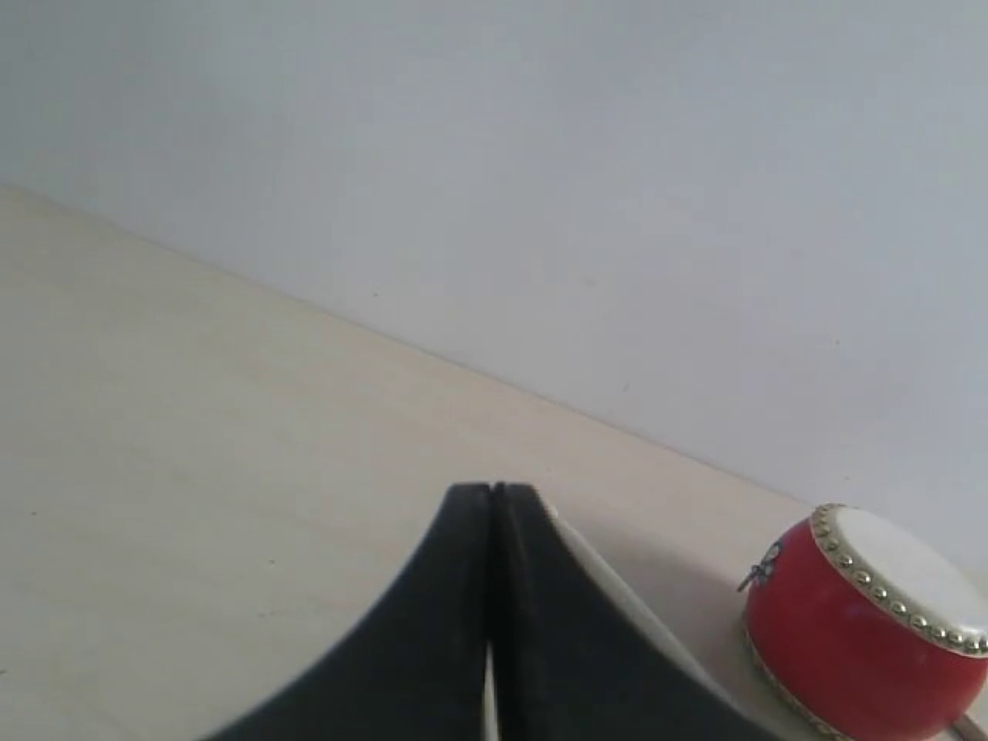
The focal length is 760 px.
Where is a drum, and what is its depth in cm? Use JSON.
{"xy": [863, 641], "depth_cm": 44.1}
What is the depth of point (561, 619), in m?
0.078
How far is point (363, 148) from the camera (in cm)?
63.2
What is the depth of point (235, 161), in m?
0.637
